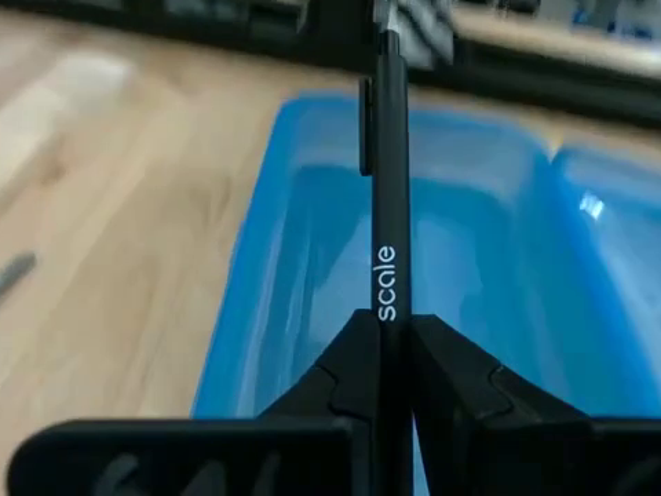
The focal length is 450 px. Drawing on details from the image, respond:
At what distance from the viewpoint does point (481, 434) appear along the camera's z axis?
0.187 ft

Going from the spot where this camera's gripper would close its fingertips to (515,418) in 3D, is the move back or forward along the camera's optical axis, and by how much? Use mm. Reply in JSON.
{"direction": "back", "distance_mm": 52}

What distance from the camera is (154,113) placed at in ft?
0.868

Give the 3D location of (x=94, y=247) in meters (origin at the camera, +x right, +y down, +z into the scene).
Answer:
(-0.103, 0.000, 0.196)

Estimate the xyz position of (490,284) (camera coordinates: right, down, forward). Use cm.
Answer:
(7.4, 1.7, 20.2)

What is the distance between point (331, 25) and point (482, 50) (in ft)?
0.386

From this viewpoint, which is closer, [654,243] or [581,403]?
[581,403]

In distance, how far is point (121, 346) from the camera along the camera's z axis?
16.8cm

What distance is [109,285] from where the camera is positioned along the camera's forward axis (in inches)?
7.27

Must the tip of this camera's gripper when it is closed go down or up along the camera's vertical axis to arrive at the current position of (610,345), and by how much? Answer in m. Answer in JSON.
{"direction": "down", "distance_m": 0.022}

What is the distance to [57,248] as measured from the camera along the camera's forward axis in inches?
7.62

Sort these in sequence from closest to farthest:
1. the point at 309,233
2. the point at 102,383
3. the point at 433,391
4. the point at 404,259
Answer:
1. the point at 433,391
2. the point at 404,259
3. the point at 102,383
4. the point at 309,233

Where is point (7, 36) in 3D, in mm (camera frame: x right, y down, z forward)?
(-215, -141, 302)

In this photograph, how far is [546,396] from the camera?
63 mm

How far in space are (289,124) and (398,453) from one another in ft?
0.648

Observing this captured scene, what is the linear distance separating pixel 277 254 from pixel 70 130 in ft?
0.468

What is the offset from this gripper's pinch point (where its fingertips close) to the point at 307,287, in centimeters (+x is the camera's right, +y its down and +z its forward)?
(-2.4, -0.2, 8.4)

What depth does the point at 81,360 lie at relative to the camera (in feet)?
0.533

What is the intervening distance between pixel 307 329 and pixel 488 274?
0.294ft

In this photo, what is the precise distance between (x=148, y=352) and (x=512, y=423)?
0.146 m

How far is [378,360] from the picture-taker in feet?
0.252

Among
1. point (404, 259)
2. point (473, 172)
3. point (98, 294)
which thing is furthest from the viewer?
point (473, 172)

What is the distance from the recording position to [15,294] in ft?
0.581

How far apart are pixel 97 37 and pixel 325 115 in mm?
186

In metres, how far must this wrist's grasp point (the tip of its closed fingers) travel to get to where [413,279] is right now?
0.095

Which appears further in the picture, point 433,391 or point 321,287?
point 321,287
